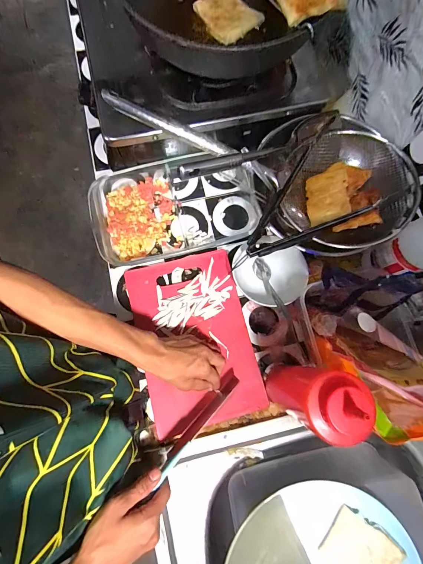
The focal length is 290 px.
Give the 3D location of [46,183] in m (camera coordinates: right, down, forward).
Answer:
(-0.792, -0.475, 1.379)

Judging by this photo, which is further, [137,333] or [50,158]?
[50,158]

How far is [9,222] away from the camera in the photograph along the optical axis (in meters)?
1.311

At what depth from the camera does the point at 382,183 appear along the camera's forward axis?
460 millimetres

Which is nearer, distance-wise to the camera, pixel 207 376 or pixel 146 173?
pixel 207 376

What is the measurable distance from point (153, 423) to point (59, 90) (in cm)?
176.9

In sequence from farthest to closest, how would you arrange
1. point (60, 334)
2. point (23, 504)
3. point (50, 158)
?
point (50, 158)
point (60, 334)
point (23, 504)

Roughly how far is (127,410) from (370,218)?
1.526 ft

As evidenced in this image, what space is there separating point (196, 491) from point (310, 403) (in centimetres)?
28.1

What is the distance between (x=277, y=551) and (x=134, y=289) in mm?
431

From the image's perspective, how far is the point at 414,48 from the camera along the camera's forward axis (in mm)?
402

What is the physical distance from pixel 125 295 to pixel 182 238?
14.5 cm

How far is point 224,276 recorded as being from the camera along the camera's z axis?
50.8cm

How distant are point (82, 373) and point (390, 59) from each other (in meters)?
0.635

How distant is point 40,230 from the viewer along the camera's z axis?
1259 millimetres

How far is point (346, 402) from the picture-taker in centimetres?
26.3

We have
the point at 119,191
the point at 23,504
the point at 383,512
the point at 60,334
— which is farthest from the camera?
the point at 119,191

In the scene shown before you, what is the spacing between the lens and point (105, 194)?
527 mm

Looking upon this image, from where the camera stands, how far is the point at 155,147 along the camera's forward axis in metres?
0.576

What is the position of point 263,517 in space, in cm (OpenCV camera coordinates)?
(7.0, 31.8, 38.7)

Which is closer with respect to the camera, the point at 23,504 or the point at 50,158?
the point at 23,504

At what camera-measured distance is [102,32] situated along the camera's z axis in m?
0.523

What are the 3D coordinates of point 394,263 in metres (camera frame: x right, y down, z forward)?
(0.278, -0.028, 0.434)
